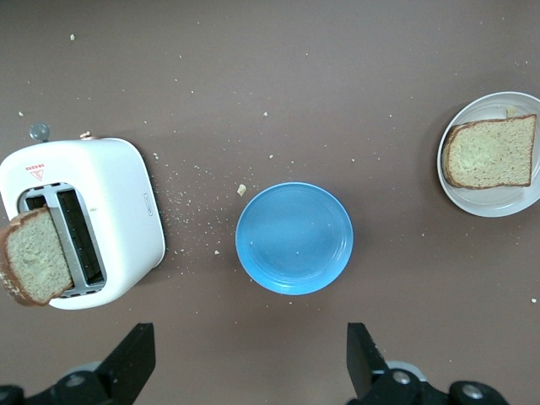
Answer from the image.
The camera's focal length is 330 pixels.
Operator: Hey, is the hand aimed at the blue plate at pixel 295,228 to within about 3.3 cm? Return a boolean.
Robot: False
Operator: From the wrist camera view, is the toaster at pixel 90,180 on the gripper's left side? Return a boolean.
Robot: True
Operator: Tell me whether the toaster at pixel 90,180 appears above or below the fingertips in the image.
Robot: Above.
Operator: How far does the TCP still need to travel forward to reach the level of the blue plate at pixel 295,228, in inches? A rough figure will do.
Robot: 16 in.
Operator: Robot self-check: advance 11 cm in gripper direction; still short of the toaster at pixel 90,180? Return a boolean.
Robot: True
